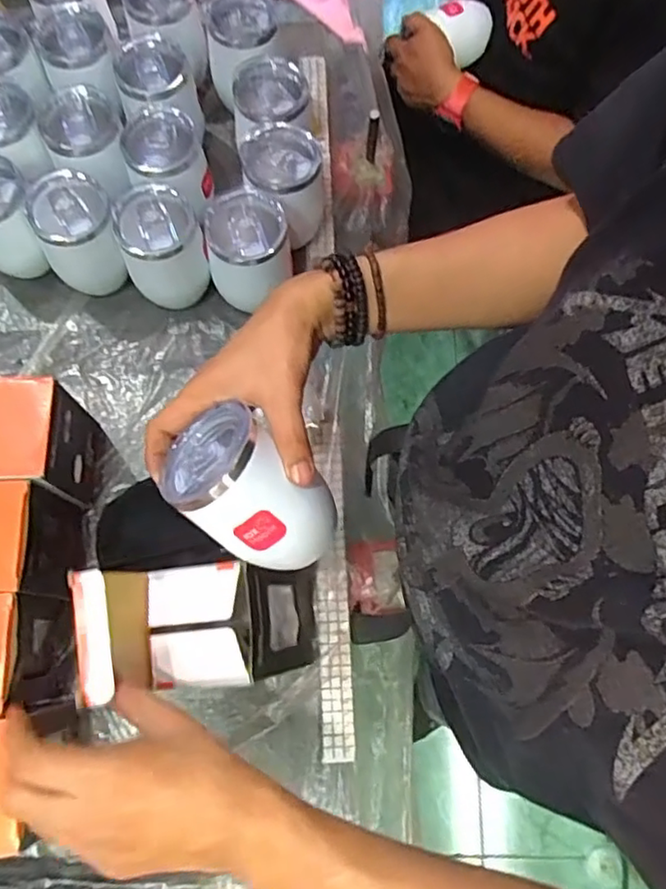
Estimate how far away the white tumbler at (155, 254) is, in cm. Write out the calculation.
Endpoints: (143, 185), (185, 309)
True size ≈ 13.6 cm
Size in pixels = √((185 − 143)² + (309 − 185)²) = 131 px
Focal length ≈ 620 px
Depth = focal length × true size / size in pixels = 620 × 13.6 / 131 = 64.4 cm
